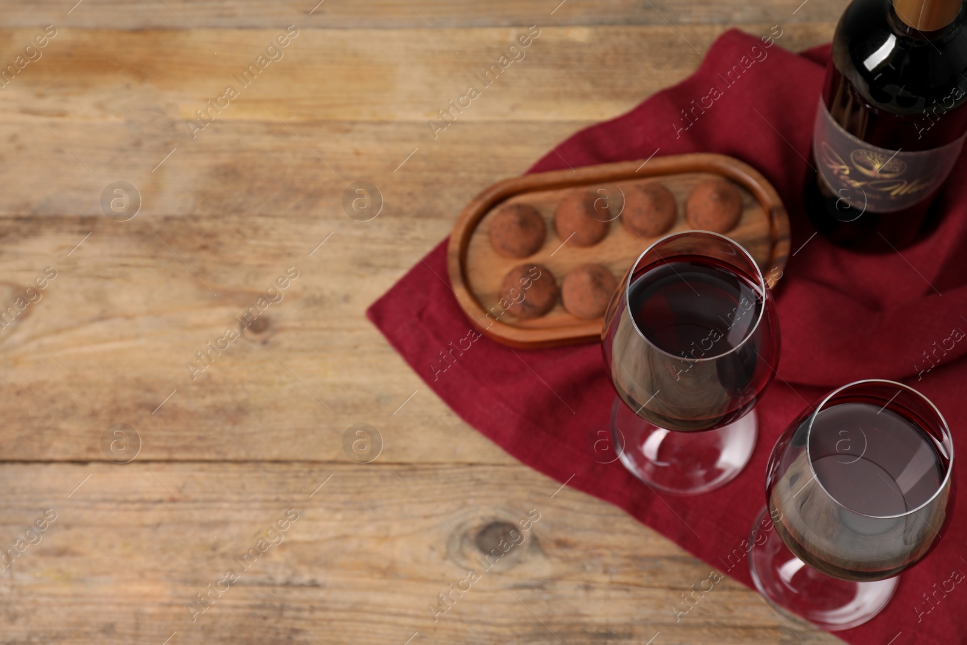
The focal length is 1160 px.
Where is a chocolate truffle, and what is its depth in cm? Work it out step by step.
Pixel: (530, 290)
Endpoints: (509, 271), (550, 309)
Size in the image = √((550 − 509)² + (309 − 271)²) = 56 px
Actual size ≈ 3.1 cm
Depth = focal length × actual size / size in the image = 1160 × 3.1 / 56 = 64.2 cm
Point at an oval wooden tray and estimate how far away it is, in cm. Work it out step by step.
Pixel: (609, 251)
Endpoints: (449, 277), (775, 190)
Size in the image = √((775 − 449)² + (277 − 190)²) = 337 px
Actual size ≈ 18.7 cm
Depth = focal length × actual size / size in the image = 1160 × 18.7 / 337 = 64.4 cm
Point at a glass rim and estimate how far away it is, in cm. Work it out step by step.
Pixel: (943, 428)
Endpoints: (810, 415), (952, 473)
Size in the image = √((952 − 810)² + (473 − 415)²) = 153 px
Actual size ≈ 6.4 cm
Depth = focal length × actual size / size in the image = 1160 × 6.4 / 153 = 48.5 cm
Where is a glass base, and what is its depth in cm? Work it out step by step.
Pixel: (810, 585)
Endpoints: (749, 554), (874, 614)
Size in the image = √((874 − 749)² + (614 − 554)²) = 139 px
Actual size ≈ 6.9 cm
Depth = focal length × actual size / size in the image = 1160 × 6.9 / 139 = 57.6 cm
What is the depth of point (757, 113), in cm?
65.7
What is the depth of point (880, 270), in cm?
63.1
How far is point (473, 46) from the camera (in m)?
0.716
